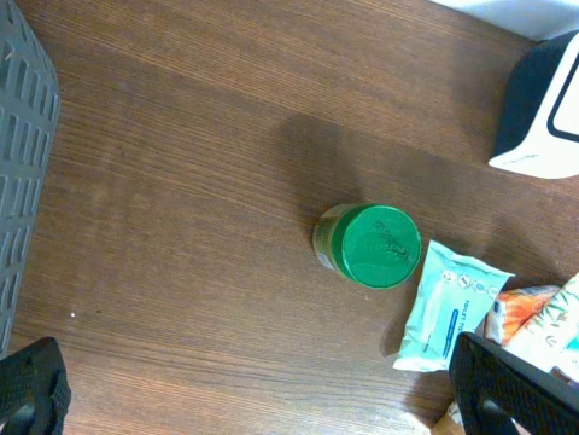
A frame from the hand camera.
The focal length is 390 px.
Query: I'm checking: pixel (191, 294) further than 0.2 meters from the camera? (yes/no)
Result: yes
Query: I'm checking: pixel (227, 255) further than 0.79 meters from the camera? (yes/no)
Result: no
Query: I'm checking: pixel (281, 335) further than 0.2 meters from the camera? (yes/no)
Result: yes
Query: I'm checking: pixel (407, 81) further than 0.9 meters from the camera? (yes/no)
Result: no
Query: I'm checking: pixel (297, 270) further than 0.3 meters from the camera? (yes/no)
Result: yes
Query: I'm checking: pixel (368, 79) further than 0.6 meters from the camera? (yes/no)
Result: no
